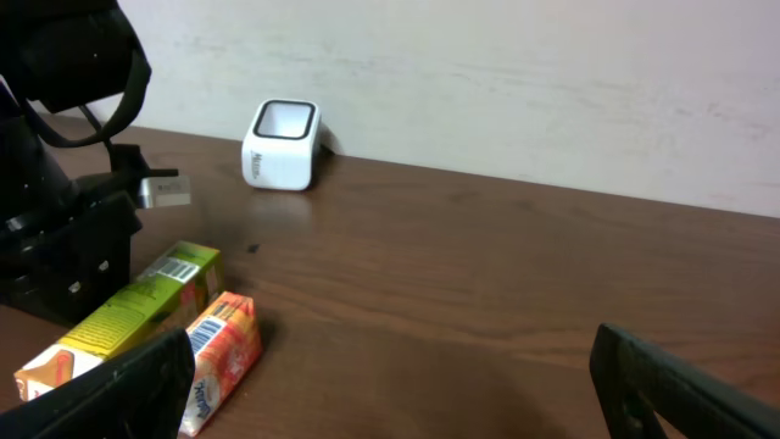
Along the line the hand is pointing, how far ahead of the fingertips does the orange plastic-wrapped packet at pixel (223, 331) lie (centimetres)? The orange plastic-wrapped packet at pixel (223, 331) is 11.9 cm ahead.
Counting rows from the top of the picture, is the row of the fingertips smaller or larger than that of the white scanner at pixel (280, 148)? The row number is larger for the fingertips.
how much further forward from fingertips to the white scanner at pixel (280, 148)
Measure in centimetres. I'd say 40.3 cm.
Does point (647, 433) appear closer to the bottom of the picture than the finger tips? Yes.
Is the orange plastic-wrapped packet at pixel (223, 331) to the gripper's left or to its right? Confirmed: left.
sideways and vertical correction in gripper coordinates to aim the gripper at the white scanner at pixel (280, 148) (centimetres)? The sideways and vertical offset from the gripper's axis to the white scanner at pixel (280, 148) is 13.2 cm to the left and 5.2 cm down.
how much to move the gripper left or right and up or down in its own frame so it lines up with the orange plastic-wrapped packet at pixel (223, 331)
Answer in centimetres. To center the orange plastic-wrapped packet at pixel (223, 331) on the tool axis, the gripper moves 10.1 cm to the left and 9.3 cm down.
